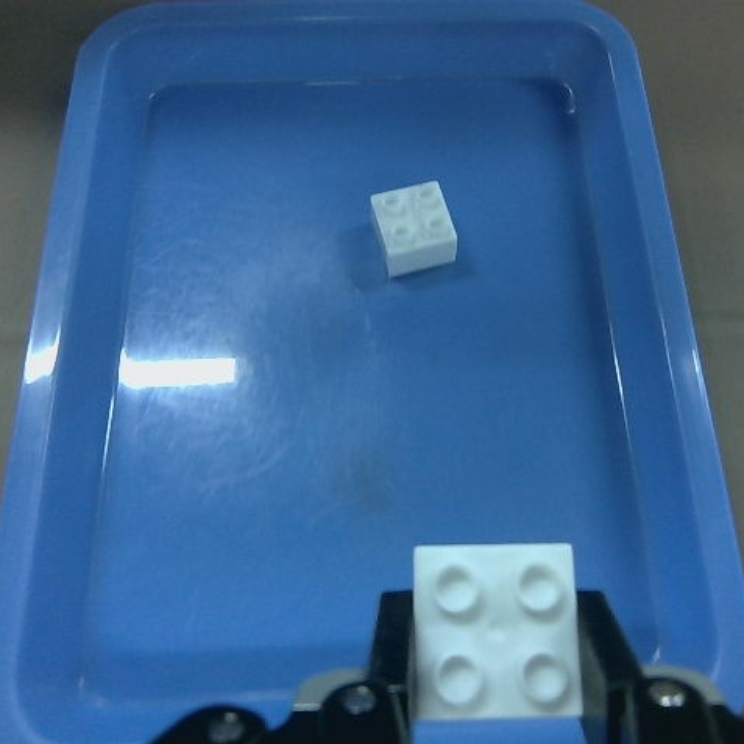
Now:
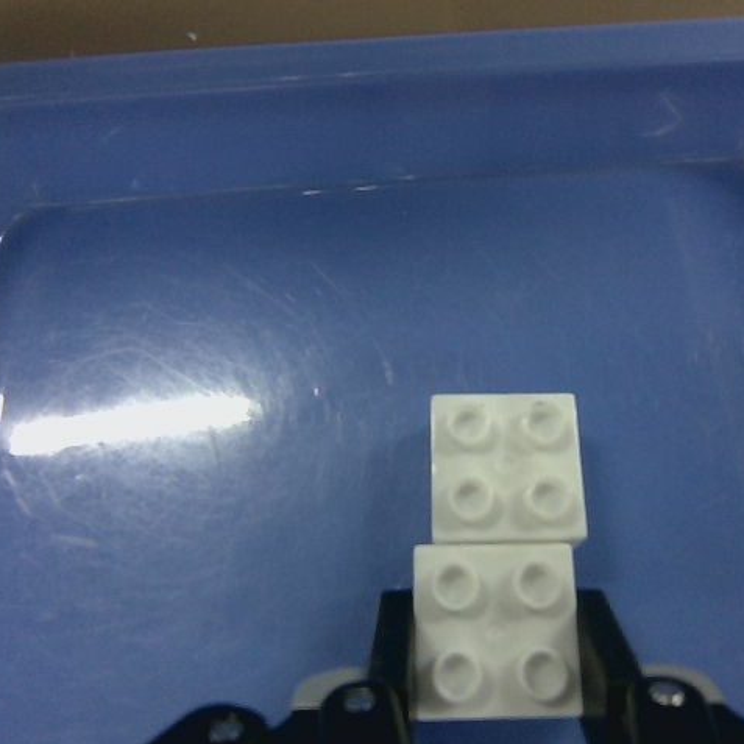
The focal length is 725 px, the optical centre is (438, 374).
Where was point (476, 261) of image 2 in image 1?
[402, 121]
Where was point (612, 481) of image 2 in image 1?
[462, 226]
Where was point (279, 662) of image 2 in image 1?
[294, 294]
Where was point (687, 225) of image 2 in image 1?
[517, 108]
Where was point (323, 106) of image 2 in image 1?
[323, 34]
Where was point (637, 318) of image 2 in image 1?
[484, 153]
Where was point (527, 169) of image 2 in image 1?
[434, 76]
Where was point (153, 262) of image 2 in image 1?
[229, 115]
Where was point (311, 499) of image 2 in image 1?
[311, 228]
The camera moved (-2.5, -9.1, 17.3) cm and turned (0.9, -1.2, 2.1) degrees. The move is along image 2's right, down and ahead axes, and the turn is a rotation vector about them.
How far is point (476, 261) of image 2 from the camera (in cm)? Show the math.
Match in image 1: (402, 121)
Lens distortion: small
Corrected for the turn = (402, 121) rotated by (-0.9, 1.2, -2.1) degrees = (408, 135)
Disparity in y = 135 - 261 = -126 px
Pixels from centre = 135 - 374 = -239 px
Depth = (focal length * move down - pixels from centre * move ahead) / disparity = (725 * (-9.1) - (-239) * 17.3) / (-126) = (-6597.5 - (-4134.7)) / (-126) = -2462.8 / (-126) = 19.5 cm
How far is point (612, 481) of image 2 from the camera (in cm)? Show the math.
Match in image 1: (462, 226)
Lens distortion: small
Corrected for the turn = (462, 226) rotated by (-0.9, 1.2, -2.1) degrees = (472, 237)
Disparity in y = 237 - 481 = -244 px
Pixels from centre = 237 - 374 = -137 px
Depth = (focal length * move down - pixels from centre * move ahead) / disparity = (725 * (-9.1) - (-137) * 17.3) / (-244) = (-6597.5 - (-2370.1)) / (-244) = -4227.4 / (-244) = 17.3 cm
